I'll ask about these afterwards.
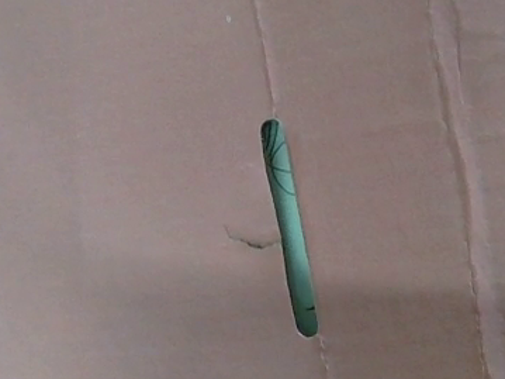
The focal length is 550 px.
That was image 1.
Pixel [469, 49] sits 8.8 cm from the camera.
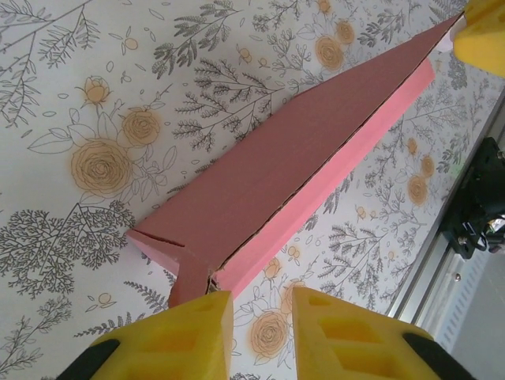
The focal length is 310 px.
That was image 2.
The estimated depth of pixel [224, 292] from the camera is 8.8 cm.
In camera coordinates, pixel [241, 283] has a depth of 12.2 cm.
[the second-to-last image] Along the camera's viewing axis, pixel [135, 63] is 11.0 cm out.
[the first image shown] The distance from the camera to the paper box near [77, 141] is 11.6 cm.
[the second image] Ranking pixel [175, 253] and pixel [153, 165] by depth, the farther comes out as pixel [153, 165].
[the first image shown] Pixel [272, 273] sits 10.5 cm from the camera.
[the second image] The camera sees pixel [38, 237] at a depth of 19.6 cm.
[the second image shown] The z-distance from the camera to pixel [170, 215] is 19.3 cm.
